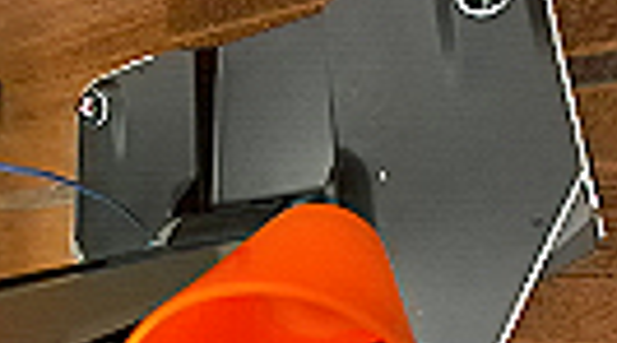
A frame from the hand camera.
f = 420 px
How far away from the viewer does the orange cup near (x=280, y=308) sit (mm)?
156 mm
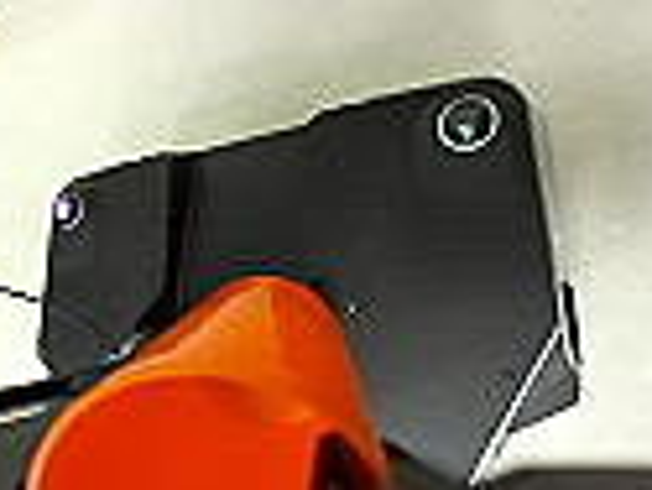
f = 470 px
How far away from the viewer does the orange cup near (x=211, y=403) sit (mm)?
154 mm
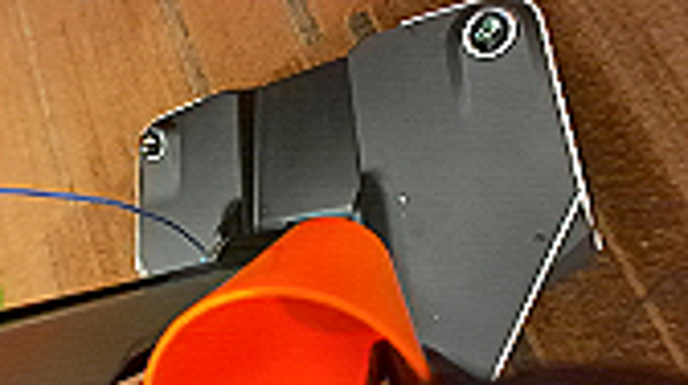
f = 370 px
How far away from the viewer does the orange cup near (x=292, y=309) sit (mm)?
165 mm
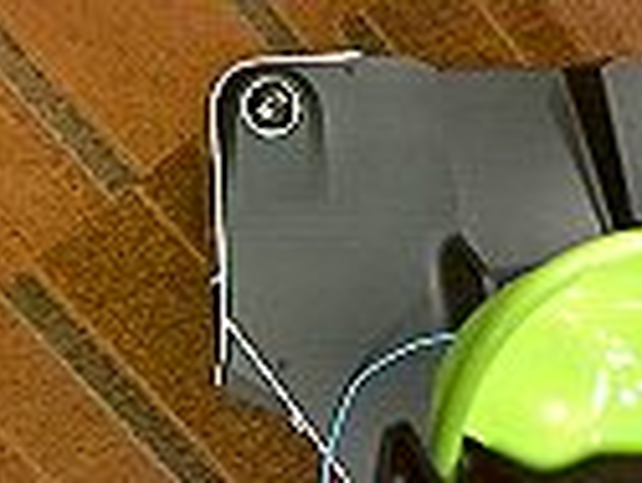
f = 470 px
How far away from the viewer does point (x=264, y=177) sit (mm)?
437 mm
